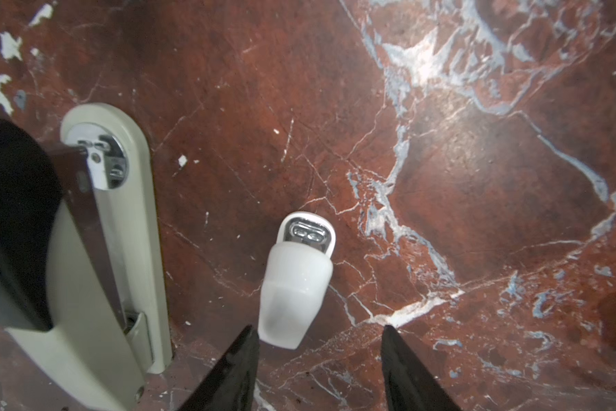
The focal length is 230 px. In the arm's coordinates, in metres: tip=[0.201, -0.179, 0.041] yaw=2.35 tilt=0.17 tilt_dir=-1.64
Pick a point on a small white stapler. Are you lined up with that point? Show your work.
Small white stapler: pixel (296, 286)
Spot straight below the gripper: (325, 279)
Gap right in the picture ≈ -0.007 m
Gap up in the picture ≈ 0.024 m, ignoring height (the point only appears below the landing spot because of the viewpoint)
Picture right, in the arm's axes = (cos(yaw), sin(yaw)) = (cos(2.35), sin(2.35)) = (-0.703, 0.711)
Picture up, in the arm's axes = (-sin(yaw), cos(yaw)) = (-0.711, -0.703)
Move = gap right × picture right + gap up × picture up = -0.007 × (-0.703, 0.711) + 0.024 × (-0.711, -0.703) = (-0.012, -0.022) m
New position = tip + move = (0.201, -0.179) + (-0.012, -0.022) = (0.189, -0.201) m
Distance to move = √((-0.012)² + (-0.022)²) = 0.025 m
Lined up (within 0.02 m)? 0.025 ≥ 0.02, so no
